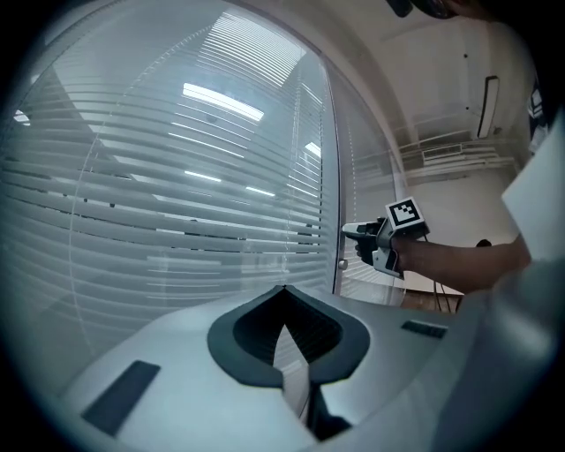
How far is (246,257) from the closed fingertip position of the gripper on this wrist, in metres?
0.112

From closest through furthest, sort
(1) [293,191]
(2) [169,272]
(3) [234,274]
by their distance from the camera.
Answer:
(2) [169,272] < (3) [234,274] < (1) [293,191]

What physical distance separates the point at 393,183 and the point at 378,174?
36.5 centimetres

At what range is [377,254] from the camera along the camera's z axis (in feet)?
0.728

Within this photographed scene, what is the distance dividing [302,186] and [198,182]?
0.202m

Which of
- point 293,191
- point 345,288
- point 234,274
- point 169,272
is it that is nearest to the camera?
point 169,272

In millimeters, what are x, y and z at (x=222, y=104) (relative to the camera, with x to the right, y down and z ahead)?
(-105, -210, 177)

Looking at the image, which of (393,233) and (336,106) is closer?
(393,233)

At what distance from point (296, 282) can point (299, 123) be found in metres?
0.376

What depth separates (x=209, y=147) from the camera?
0.557 feet

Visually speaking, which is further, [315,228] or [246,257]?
[315,228]

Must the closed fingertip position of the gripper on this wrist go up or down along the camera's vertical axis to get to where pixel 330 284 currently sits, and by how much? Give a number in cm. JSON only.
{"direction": "down", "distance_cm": 11.7}

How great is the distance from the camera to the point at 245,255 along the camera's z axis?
20.2 cm

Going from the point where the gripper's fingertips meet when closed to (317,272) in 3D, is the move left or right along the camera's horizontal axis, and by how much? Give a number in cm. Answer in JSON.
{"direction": "right", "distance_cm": 7.6}

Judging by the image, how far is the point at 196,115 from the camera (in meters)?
0.152

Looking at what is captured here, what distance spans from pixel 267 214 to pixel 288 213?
0.048 meters

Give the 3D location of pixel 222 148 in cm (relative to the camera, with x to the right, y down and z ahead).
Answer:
(-9.4, -11.6, 18.1)

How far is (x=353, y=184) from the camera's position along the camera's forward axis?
1.477 ft

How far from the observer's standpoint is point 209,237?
171 mm

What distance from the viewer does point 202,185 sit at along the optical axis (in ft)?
0.544

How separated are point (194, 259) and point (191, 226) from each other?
44mm

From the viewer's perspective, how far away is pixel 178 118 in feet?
0.449

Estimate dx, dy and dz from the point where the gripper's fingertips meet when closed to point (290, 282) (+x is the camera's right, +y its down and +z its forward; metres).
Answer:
(0.007, 0.065, 0.144)

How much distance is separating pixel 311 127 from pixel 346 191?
21.5 centimetres

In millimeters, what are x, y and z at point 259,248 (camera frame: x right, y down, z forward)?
(-39, 42, 216)

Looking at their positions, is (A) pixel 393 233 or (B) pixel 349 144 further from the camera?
(B) pixel 349 144

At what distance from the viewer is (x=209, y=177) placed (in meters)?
0.172
